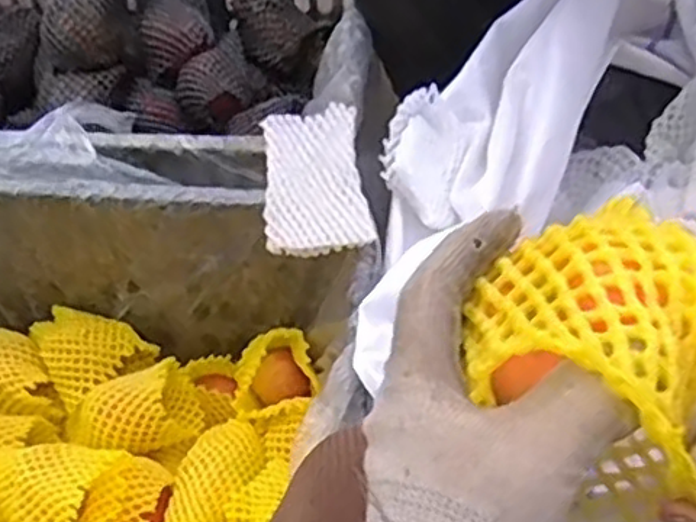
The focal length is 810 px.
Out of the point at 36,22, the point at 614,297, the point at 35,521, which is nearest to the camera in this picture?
the point at 614,297

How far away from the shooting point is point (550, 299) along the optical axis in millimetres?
239

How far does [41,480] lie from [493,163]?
438mm

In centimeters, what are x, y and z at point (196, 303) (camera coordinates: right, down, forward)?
(-13.9, 4.2, 74.6)

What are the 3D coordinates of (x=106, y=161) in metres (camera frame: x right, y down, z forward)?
(-0.197, -0.077, 0.682)

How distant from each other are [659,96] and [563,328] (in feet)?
2.04

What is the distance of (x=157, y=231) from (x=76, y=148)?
0.308ft

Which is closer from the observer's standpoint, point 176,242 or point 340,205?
point 340,205

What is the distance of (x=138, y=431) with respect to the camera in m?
0.69

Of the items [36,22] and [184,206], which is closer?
[184,206]

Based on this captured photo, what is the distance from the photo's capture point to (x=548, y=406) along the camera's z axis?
0.22 metres

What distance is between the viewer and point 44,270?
729mm

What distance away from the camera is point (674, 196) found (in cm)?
71.0

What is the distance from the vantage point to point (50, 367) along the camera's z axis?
71.6cm

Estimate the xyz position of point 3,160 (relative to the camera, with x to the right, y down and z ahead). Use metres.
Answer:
(-0.278, -0.077, 0.676)

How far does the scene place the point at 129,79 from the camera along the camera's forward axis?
2.973ft

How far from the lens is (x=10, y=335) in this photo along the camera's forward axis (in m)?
0.74

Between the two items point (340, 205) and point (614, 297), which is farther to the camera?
point (340, 205)

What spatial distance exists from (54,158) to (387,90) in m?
0.34

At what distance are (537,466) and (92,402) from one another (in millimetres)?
569

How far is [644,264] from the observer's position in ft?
0.78

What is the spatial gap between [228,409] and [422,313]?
52.4 centimetres

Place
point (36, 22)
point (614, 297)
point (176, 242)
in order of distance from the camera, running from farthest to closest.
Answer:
point (36, 22)
point (176, 242)
point (614, 297)
